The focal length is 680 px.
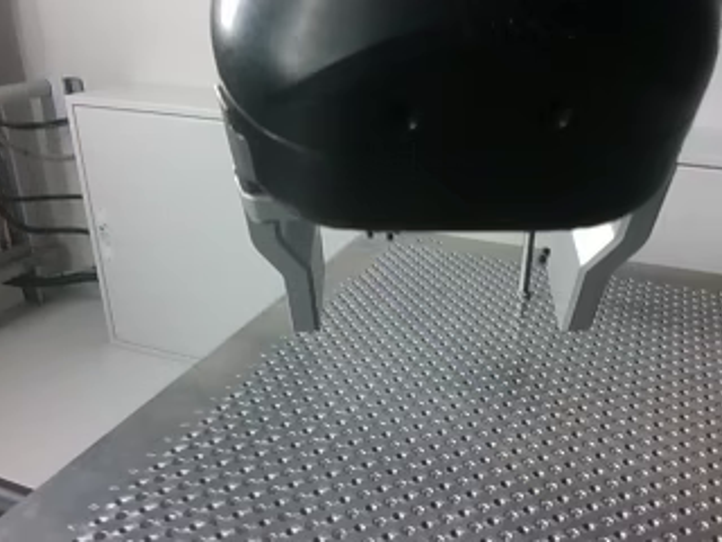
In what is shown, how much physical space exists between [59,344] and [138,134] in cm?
74.8

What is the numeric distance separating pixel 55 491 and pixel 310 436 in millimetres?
181

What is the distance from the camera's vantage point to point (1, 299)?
222.0 centimetres

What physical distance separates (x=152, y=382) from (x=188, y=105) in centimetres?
74.4

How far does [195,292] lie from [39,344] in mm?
581

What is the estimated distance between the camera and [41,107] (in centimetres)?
206.5

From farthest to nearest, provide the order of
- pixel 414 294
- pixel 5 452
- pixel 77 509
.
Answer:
pixel 5 452, pixel 414 294, pixel 77 509

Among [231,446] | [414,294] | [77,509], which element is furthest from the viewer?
[414,294]

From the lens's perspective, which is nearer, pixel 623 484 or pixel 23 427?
pixel 623 484

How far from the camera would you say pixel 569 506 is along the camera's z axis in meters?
0.46

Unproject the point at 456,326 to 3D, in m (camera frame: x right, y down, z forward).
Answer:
(0.100, 0.058, 0.708)

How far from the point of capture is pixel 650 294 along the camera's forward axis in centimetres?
78.0

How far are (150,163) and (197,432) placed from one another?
4.277 feet

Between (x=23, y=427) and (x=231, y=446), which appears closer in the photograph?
(x=231, y=446)

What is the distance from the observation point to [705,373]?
2.045 feet

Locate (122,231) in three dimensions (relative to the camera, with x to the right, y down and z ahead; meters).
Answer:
(-0.630, -0.104, 1.851)

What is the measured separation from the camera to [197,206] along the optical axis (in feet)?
5.64

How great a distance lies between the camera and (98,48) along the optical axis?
1.93 metres

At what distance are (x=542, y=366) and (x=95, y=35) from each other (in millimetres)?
1719

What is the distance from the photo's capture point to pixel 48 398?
1809mm

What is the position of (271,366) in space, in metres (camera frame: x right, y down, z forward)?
(-0.082, 0.088, 0.630)

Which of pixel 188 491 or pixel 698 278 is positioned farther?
pixel 698 278

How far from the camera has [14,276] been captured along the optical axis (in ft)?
7.01
